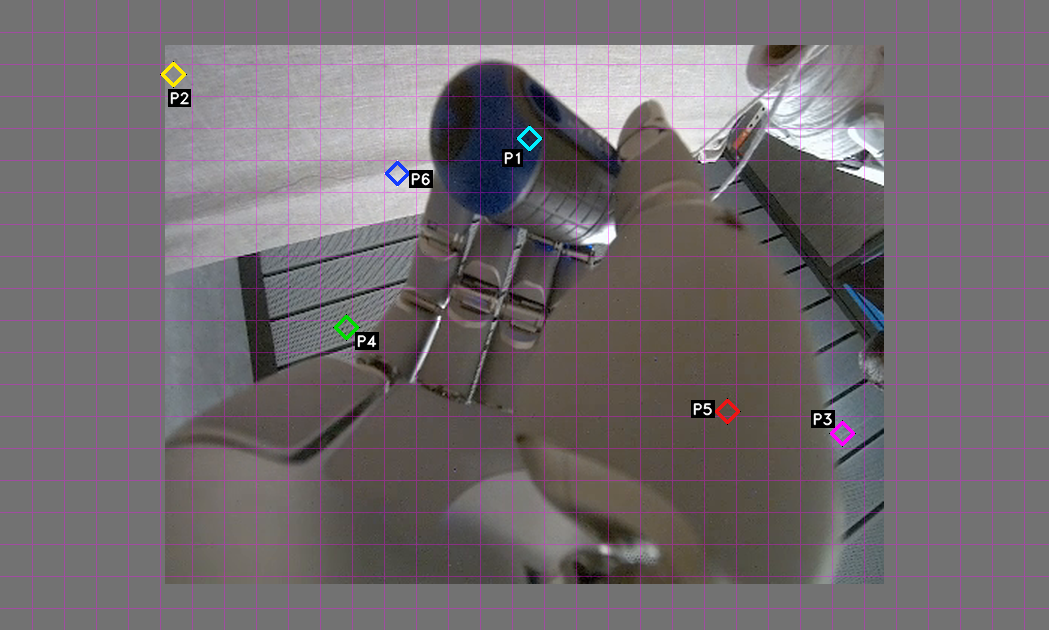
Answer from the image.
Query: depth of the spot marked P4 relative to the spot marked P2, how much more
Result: 0.994 m.
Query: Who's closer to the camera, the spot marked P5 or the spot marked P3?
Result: The spot marked P5.
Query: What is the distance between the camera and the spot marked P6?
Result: 0.640 m.
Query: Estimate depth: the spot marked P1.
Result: 0.081 m.
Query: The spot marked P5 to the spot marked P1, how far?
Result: 0.068 m.
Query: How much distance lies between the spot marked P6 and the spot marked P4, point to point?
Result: 0.964 m.
